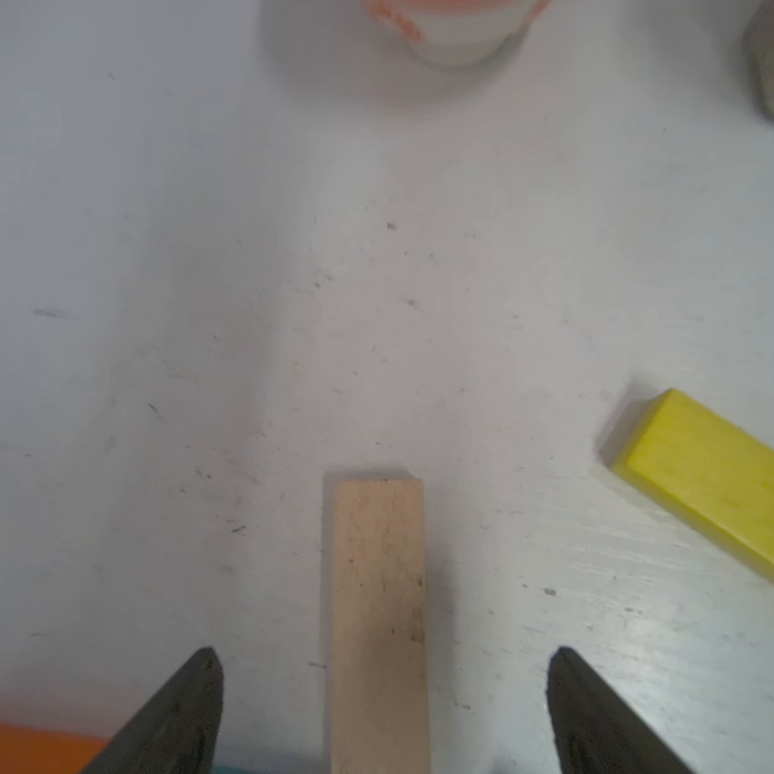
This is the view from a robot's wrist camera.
For the fingertips to be even with the bare wood block at (378, 570), the arm must advance 4.0 centimetres.
The off-center distance of the bare wood block at (378, 570) from the gripper centerline is 0.4 centimetres right.
